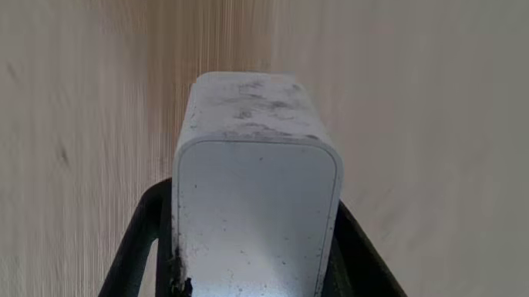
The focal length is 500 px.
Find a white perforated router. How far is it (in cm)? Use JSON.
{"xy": [256, 169], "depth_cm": 8.6}
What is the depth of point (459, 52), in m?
0.16
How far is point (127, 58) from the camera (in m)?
0.16
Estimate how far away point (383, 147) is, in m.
0.16
